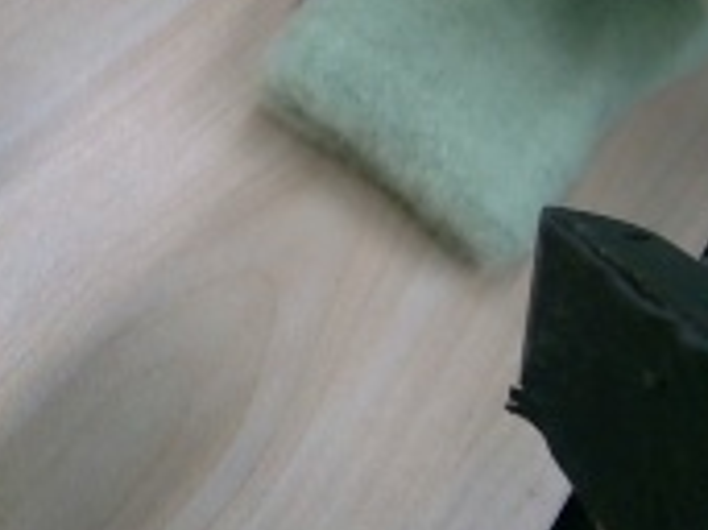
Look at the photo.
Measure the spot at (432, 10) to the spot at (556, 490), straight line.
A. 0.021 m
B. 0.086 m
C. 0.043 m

B.

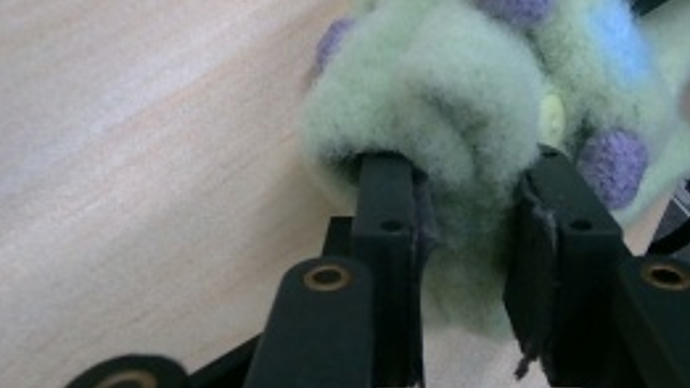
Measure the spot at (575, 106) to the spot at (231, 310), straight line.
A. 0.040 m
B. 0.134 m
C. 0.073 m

C.

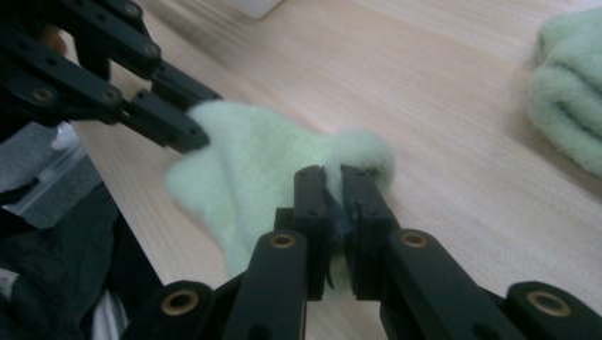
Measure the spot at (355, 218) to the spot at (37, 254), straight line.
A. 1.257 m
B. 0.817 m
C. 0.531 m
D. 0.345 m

D.

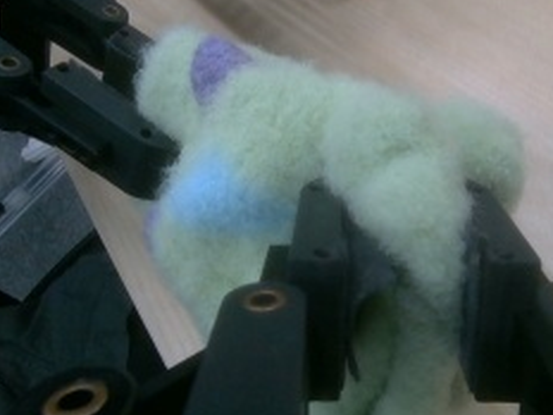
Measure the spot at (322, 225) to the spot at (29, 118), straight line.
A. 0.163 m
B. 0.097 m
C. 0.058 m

B.

